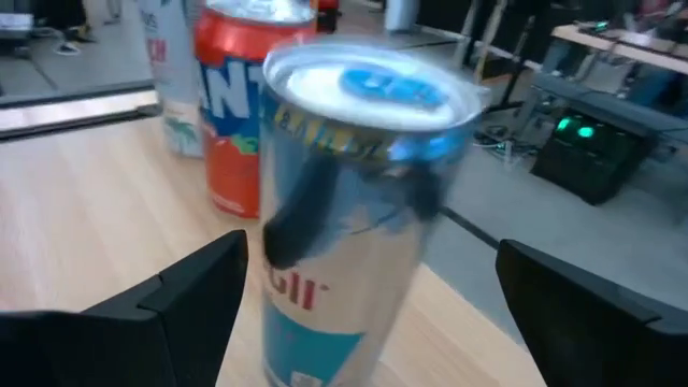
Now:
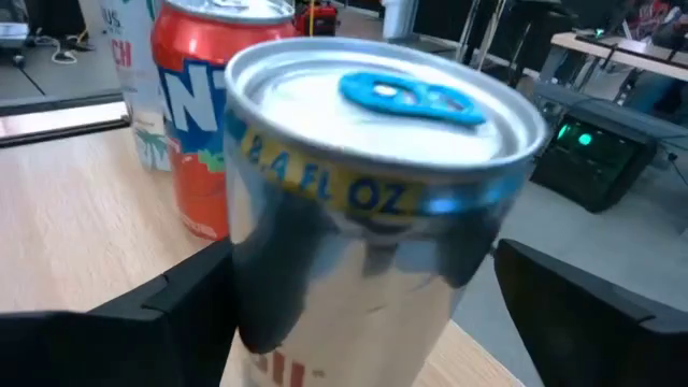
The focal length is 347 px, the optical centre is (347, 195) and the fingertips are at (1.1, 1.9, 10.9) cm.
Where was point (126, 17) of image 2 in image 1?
[162, 19]
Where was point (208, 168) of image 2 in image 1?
[239, 150]
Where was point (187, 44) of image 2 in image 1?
[225, 43]
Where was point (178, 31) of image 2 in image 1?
[218, 32]
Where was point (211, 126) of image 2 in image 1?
[244, 113]
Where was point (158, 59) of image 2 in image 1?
[200, 56]
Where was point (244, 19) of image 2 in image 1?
[274, 23]
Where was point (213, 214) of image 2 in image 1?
[242, 191]
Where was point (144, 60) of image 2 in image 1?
[180, 56]
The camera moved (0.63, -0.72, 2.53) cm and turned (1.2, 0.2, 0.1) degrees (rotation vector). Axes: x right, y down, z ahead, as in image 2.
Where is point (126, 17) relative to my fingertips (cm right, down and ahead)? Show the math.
Match in image 1: (162, 19)
Lens distortion: small
Corrected for the turn = (162, 19) rotated by (-1.2, -0.2, -0.1) degrees = (162, 28)
Parallax in x = 162 - 126 = 36 px
Pixels from centre = 162 - 347 = -185 px
Depth = (focal length * move right - pixels from centre * move ahead) / parallax = (347 * 0.63 - (-185) * 2.53) / 36 = (218.61 - (-468.05)) / 36 = 686.66 / 36 = 19.1 cm
Right of the camera ~ -12.4 cm
Down from the camera ~ -9.9 cm
From the fingertips = (right, down, depth) - fingertips = (-12.4, -9.9, 19.1) - (1.1, 1.9, 10.9) = (-13.5, -11.8, 8.2) cm
Between the fingers? no
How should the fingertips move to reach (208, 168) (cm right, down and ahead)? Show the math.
Match in image 1: (239, 150)
Lens distortion: small
Corrected for the turn = (239, 150) rotated by (-1.2, -0.2, -0.1) degrees = (238, 158)
Parallax in x = 238 - 208 = 30 px
Pixels from centre = 238 - 347 = -109 px
Depth = (focal length * move right - pixels from centre * move ahead) / parallax = (347 * 0.63 - (-109) * 2.53) / 30 = (218.61 - (-275.77)) / 30 = 494.38 / 30 = 16.5 cm
Right of the camera = (x - centre x) * depth / focal length = (208 - 347) * 16.5 / 347 = -6.6 cm
Down from the camera = (y - centre y) * depth / focal length = (168 - 195) * 16.5 / 347 = -1.3 cm
From the fingertips = (right, down, depth) - fingertips = (-6.6, -1.3, 16.5) - (1.1, 1.9, 10.9) = (-7.7, -3.2, 5.6) cm
Between the fingers? no
